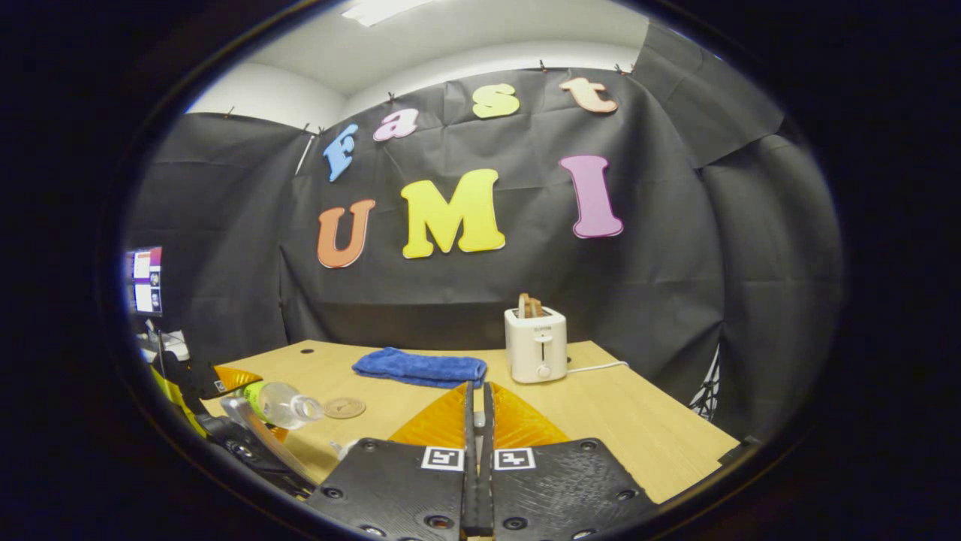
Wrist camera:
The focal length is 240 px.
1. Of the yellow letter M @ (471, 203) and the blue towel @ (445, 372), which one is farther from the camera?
The yellow letter M lies farther out.
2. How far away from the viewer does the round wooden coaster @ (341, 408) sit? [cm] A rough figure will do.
35 cm, roughly.
